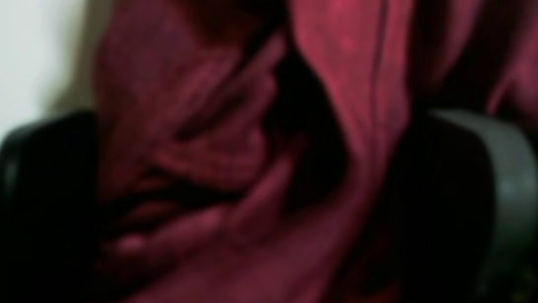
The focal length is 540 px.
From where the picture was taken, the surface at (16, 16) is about twelve centimetres away.
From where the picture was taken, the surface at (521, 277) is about eight centimetres away.
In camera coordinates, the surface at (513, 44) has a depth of eleven centimetres.
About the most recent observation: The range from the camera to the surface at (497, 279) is eight centimetres.
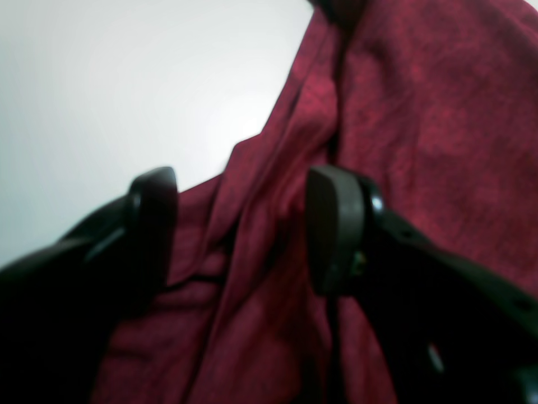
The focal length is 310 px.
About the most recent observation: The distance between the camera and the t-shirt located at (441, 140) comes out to fifteen centimetres.
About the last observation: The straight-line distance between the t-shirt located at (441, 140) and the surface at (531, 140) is five centimetres.
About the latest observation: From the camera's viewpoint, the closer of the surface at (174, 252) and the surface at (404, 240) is the surface at (404, 240).
